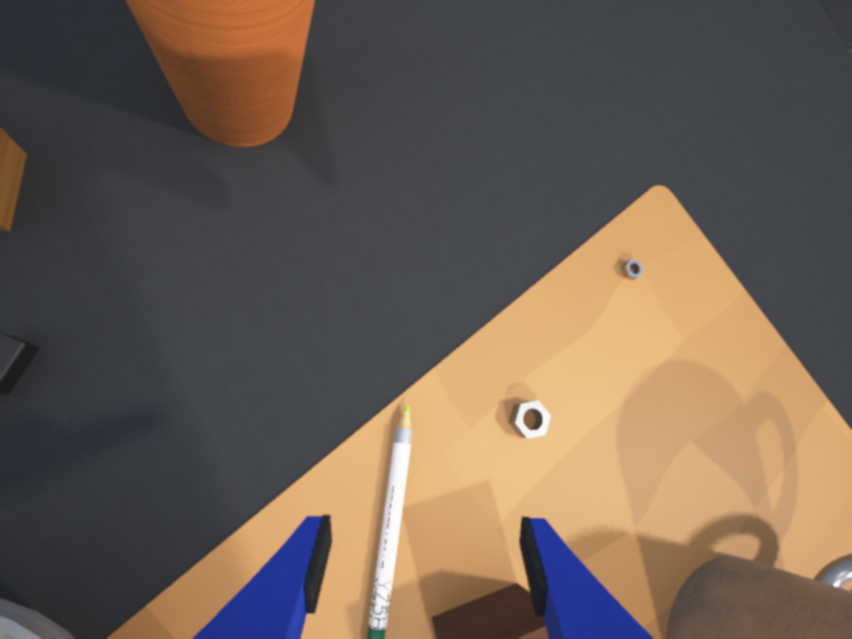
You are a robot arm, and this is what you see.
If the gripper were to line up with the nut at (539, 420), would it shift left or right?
right

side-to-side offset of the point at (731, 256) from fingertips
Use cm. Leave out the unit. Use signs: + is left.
-18.2

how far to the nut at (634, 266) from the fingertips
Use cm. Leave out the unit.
21.1

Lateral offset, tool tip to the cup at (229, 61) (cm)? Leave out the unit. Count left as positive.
+6.7

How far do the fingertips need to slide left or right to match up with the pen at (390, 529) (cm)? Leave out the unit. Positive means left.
+1.5

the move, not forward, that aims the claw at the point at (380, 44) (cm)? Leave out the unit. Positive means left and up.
+2.5, +13.2

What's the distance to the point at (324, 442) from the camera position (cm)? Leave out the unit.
22.0

